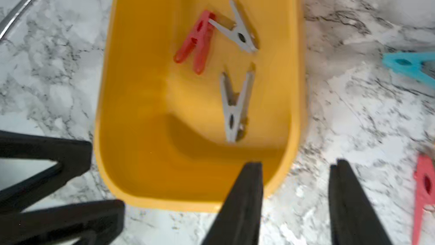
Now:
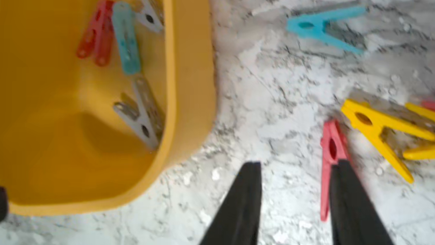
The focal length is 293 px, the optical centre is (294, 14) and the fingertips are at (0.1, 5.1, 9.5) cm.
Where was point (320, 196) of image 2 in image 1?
[409, 228]
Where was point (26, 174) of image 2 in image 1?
[124, 163]
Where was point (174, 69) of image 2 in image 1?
[298, 82]
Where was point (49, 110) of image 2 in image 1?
[143, 107]
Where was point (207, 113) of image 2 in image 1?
[303, 130]
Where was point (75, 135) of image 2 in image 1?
[161, 134]
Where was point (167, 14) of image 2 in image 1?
[293, 33]
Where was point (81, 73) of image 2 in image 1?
[169, 76]
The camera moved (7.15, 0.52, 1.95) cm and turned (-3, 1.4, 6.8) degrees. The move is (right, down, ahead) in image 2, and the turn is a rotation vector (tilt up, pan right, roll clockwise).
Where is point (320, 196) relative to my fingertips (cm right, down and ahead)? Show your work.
Match in image 1: (409, 228)
Lens distortion: small
Without the rotation = (409, 228) rotated by (3, -1.4, -6.8) degrees = (420, 190)
Shift in x = 420 - 320 = 100 px
Pixels from centre = 420 - 294 = 126 px
Depth = (focal length · move right - pixels from centre · move ahead) / shift = (293 · 7.15 - 126 · 1.95) / 100 = (2094.95 - 245.7) / 100 = 1849.25 / 100 = 18.5 cm
Right of the camera ≈ 1.6 cm
Down from the camera ≈ 10.8 cm
From the fingertips = (right, down, depth) - fingertips = (1.6, 10.8, 18.5) - (0.1, 5.1, 9.5) = (1.5, 5.7, 9.0) cm
Between the fingers? no
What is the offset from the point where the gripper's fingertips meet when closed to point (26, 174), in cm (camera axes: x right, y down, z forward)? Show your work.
Match in image 1: (124, 163)
Lens distortion: small
Without the rotation = (124, 163) rotated by (3, -1.4, -6.8) degrees = (137, 165)
Shift in x = 137 - 26 = 111 px
Pixels from centre = 137 - 294 = -157 px
Depth = (focal length · move right - pixels from centre · move ahead) / shift = (293 · 7.15 - (-157) · 1.95) / 111 = (2094.95 - (-306.15)) / 111 = 2401.1 / 111 = 21.6 cm
Right of the camera ≈ -19.8 cm
Down from the camera ≈ 11.1 cm
From the fingertips = (right, down, depth) - fingertips = (-19.8, 11.1, 21.6) - (0.1, 5.1, 9.5) = (-19.9, 6.0, 12.1) cm
Between the fingers? no
